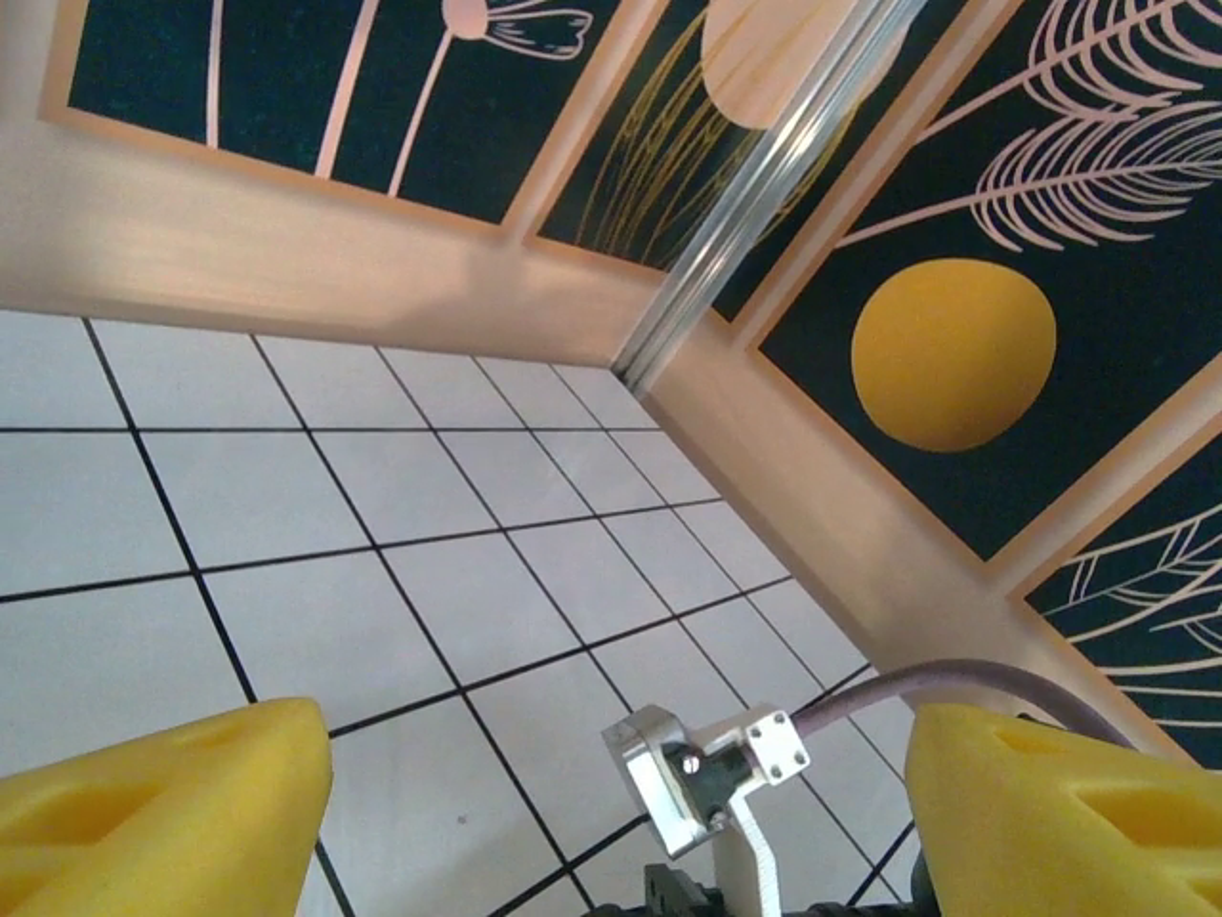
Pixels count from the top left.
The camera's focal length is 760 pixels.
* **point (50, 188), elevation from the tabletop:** 2.5 inches
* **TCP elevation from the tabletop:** 9.3 inches
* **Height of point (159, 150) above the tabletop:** 4.0 inches
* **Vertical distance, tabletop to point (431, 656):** 0.0 inches
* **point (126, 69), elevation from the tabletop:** 5.5 inches
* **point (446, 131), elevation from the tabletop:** 6.7 inches
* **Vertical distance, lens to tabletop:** 12.0 inches
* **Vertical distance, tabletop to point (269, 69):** 6.5 inches
